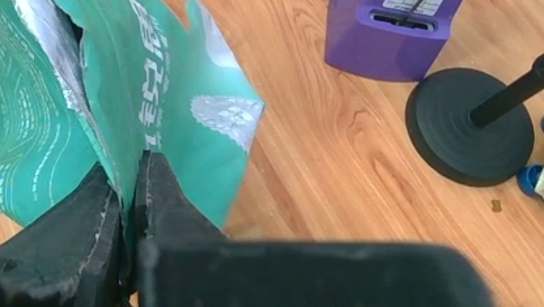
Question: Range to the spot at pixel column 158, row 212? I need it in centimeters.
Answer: 9.6 cm

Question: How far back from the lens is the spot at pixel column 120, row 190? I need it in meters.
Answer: 0.107 m

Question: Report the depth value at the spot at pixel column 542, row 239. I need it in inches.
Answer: 20.8 in

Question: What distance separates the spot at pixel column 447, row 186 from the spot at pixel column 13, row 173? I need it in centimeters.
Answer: 41.2 cm

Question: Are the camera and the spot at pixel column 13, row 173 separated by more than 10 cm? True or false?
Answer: true

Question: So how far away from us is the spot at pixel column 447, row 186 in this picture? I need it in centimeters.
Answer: 52.4 cm

